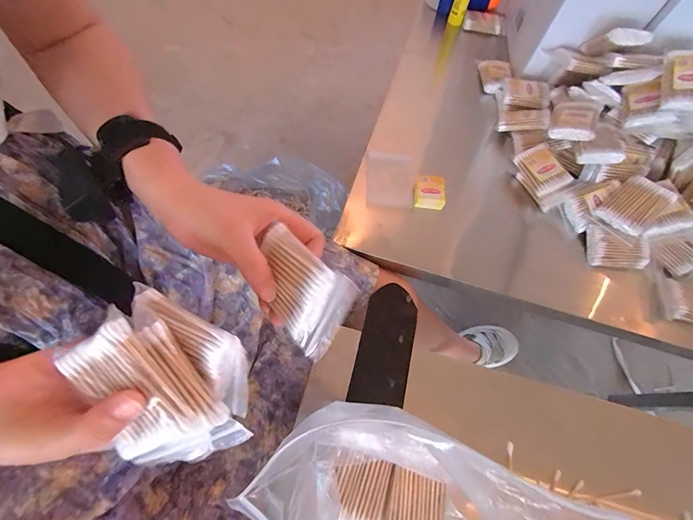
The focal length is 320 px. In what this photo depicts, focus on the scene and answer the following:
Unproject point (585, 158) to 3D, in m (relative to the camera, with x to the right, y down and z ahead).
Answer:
(0.332, -0.141, 0.443)

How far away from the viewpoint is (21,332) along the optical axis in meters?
0.268

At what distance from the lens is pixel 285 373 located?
40.6 centimetres

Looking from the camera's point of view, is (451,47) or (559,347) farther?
(559,347)

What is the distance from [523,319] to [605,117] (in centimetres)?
55.9

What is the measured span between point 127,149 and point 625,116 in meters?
0.629

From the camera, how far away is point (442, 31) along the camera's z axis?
69.5 centimetres

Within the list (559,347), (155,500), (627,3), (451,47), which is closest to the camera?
(155,500)

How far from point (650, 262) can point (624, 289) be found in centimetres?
6.1

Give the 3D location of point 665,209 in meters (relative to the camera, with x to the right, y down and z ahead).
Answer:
(0.422, -0.067, 0.423)

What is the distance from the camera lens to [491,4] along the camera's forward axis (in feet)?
2.196

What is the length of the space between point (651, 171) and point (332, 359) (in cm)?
55.1

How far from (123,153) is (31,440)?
20.1cm

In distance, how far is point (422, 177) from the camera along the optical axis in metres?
0.465

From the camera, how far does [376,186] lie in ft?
1.570

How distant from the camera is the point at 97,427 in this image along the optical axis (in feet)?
0.535

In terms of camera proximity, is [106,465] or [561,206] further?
[561,206]

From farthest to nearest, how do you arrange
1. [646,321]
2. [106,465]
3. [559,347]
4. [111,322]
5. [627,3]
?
[559,347]
[627,3]
[646,321]
[106,465]
[111,322]

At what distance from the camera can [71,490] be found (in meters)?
0.265

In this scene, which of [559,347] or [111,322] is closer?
[111,322]

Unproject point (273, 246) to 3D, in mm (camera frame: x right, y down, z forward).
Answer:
(-55, -10, 244)

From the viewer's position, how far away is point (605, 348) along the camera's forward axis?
0.902m

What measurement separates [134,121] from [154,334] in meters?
0.189
